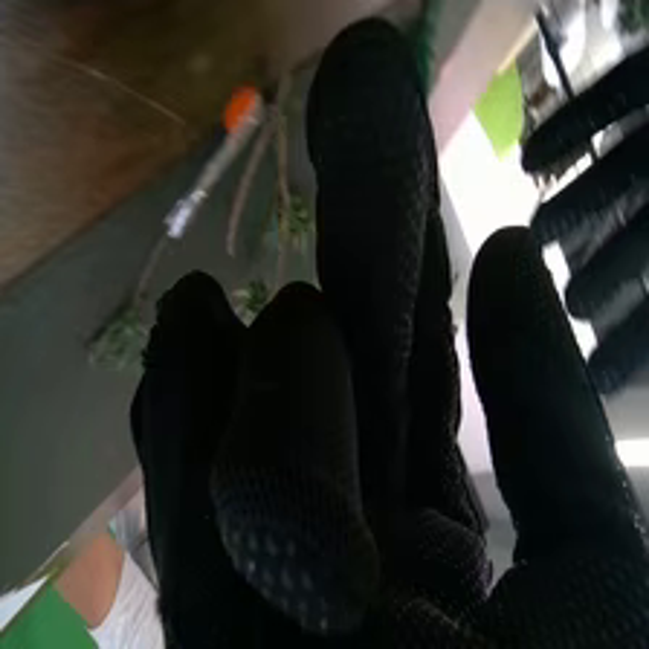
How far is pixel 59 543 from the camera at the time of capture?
326mm

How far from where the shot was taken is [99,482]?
30.4 cm

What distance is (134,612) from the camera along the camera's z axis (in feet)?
1.992

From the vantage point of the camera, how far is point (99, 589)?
57.2cm

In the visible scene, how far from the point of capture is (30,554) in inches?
11.42
